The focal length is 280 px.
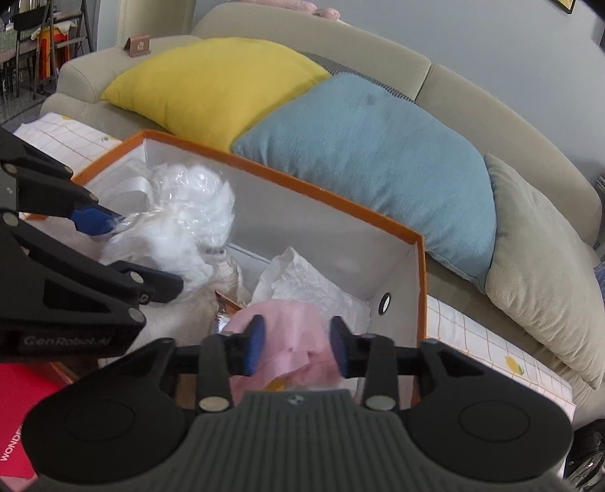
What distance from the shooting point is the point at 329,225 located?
0.25 m

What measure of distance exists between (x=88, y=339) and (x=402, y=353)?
10.2 centimetres

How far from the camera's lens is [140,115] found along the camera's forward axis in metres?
0.46

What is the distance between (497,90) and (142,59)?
48.66 inches

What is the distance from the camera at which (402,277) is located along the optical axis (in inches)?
9.32

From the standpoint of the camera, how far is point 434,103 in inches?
30.03

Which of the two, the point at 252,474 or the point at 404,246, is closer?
the point at 252,474

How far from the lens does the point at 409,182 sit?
341mm

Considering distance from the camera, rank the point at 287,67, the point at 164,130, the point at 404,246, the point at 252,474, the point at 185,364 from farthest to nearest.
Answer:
the point at 287,67
the point at 164,130
the point at 404,246
the point at 185,364
the point at 252,474

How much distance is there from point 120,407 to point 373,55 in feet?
3.47

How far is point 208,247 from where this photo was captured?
0.18 meters

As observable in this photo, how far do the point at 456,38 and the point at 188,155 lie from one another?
3.579 ft

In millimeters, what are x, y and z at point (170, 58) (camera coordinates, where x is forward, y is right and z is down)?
(432, -263, -403)

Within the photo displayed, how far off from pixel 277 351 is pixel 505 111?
3.496 feet

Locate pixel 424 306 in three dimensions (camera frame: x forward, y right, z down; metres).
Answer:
(0.178, 0.085, 0.035)

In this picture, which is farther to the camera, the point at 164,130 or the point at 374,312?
the point at 164,130

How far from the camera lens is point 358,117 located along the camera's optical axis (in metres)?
0.40

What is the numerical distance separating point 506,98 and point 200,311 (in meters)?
1.20

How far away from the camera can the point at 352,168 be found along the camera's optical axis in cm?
34.5

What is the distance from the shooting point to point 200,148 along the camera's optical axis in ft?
0.77

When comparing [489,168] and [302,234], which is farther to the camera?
[489,168]

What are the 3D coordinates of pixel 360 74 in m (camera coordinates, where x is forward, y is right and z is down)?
(0.677, 0.173, -0.515)

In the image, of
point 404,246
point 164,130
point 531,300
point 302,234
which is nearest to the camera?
point 404,246
